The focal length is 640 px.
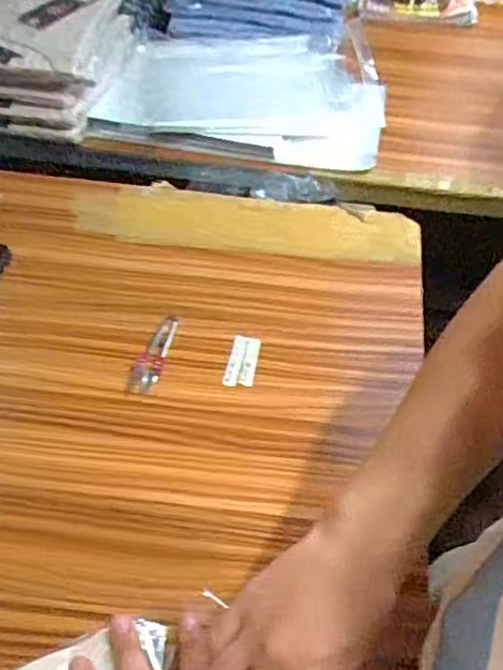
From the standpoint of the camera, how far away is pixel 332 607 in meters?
0.359

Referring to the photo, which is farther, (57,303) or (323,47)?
(323,47)

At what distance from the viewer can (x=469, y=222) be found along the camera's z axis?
84.3 cm

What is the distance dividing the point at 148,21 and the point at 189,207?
0.363 meters

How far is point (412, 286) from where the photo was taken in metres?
0.707

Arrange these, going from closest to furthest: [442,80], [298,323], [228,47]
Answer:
[298,323]
[228,47]
[442,80]

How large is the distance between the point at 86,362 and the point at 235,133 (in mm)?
395

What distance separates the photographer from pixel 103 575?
47.8cm

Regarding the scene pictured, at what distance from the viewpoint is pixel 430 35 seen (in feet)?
3.775

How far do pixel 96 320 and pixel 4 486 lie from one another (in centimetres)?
20.1

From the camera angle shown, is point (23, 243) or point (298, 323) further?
point (23, 243)

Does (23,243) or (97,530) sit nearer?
(97,530)

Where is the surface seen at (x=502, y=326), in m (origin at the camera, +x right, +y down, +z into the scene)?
(0.157, -0.005, 0.398)

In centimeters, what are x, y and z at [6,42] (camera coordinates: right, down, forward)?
(-28.7, -34.2, 81.0)

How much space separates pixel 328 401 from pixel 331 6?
668mm

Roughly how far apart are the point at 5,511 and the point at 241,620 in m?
0.235

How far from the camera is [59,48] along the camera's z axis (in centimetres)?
81.1

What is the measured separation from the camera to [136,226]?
75.2cm

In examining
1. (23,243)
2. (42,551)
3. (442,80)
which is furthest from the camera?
(442,80)

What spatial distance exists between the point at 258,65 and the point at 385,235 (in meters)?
0.346

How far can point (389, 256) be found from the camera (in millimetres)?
739

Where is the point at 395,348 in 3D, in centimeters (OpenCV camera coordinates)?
(14.7, 1.5, 65.1)

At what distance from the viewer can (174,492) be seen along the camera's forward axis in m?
0.530
